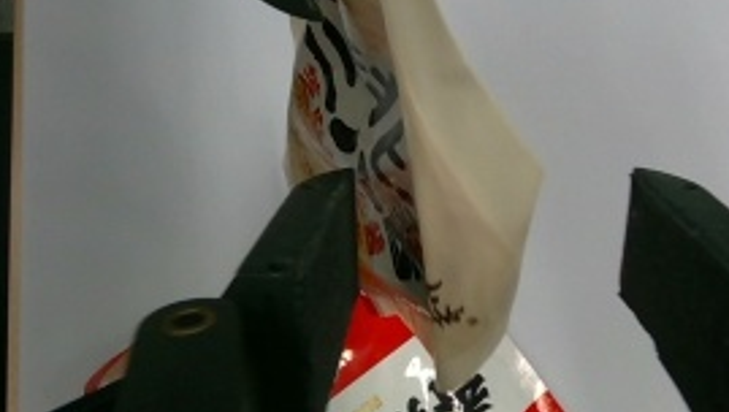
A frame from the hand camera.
Q1. Pixel (44,98) — depth?
A1. 0.282 m

Q2. Find the distance between pixel (589,1) and the camera.
A2. 0.321 m

Q3. Does the camera see pixel (600,356) at a greater distance than pixel (291,296)? Write 1 for yes and 0 for no.
A3. 1

Q4. Is the distance from the camera to pixel (665,136) greater than the distance to pixel (258,285)? Write 1 for yes and 0 for no.
A4. 1

Q5. Depth of pixel (242,128) from the viewer?
A5. 0.286 m

